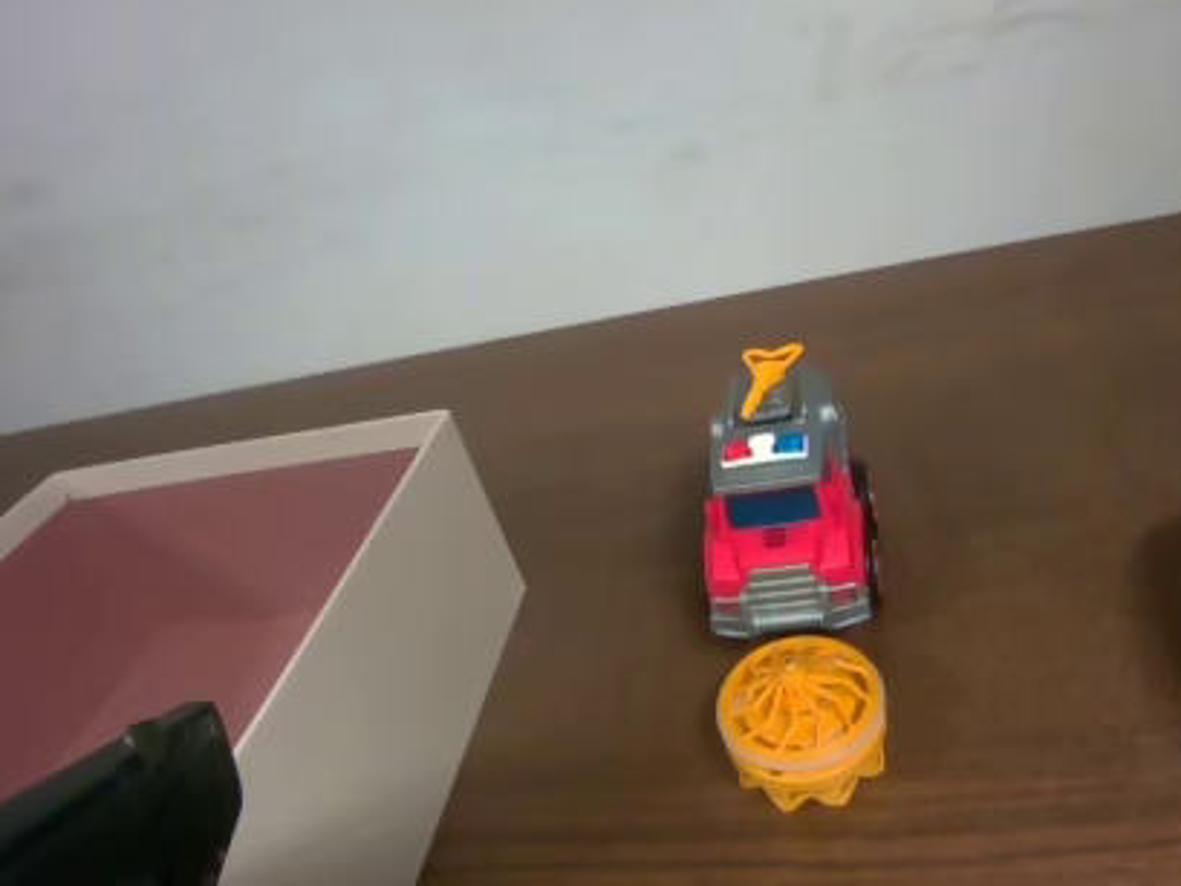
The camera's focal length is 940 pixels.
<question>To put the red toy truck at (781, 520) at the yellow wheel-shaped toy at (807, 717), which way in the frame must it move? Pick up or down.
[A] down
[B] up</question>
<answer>[A] down</answer>
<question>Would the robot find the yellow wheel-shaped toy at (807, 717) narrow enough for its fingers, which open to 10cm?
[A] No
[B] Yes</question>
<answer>[B] Yes</answer>
